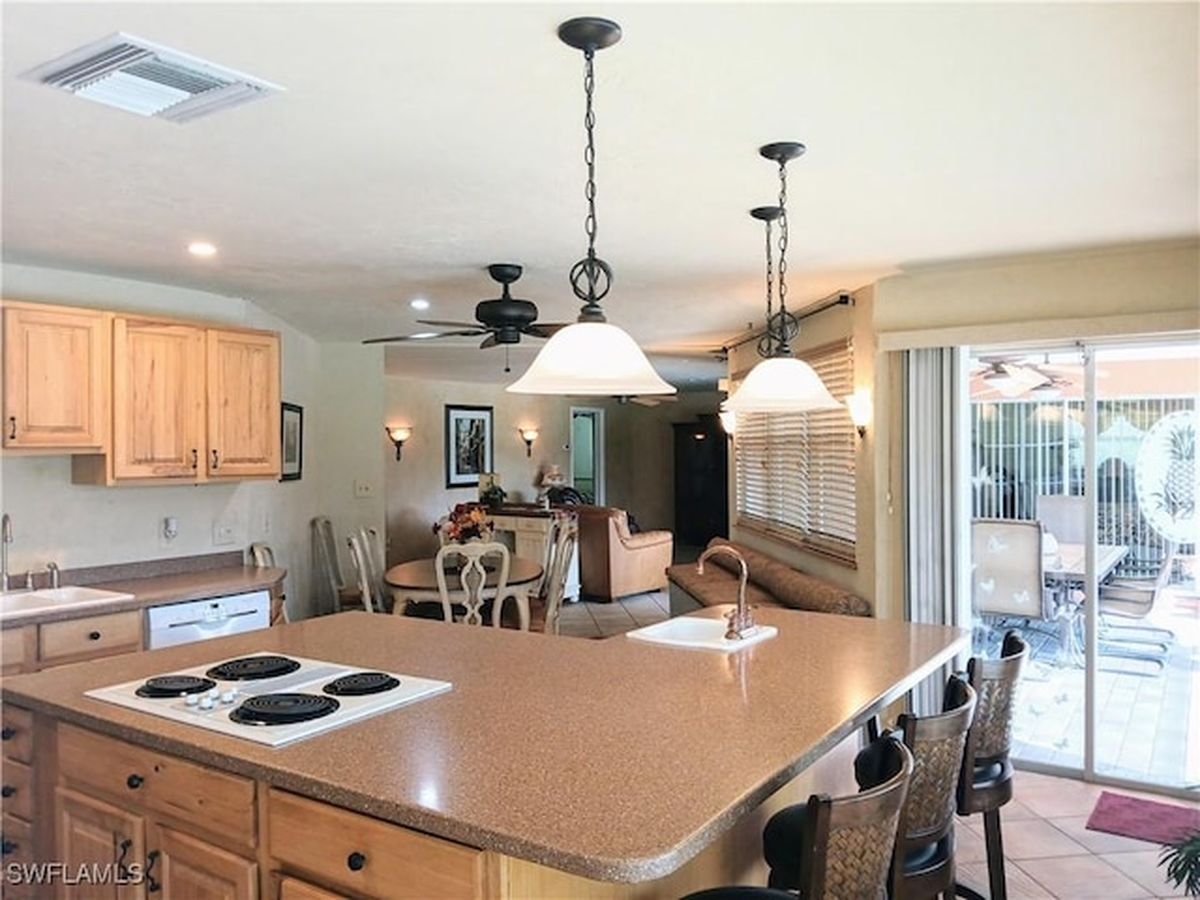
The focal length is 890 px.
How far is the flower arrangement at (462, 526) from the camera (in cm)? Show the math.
Opposite edges: (433, 528), (492, 528)
Physical span: about 38.0 cm
Span in pixels = 492 - 433 = 59 px
Distance = focal length * physical span / span in pixels = 890 * 38.0 / 59 = 573.2 cm
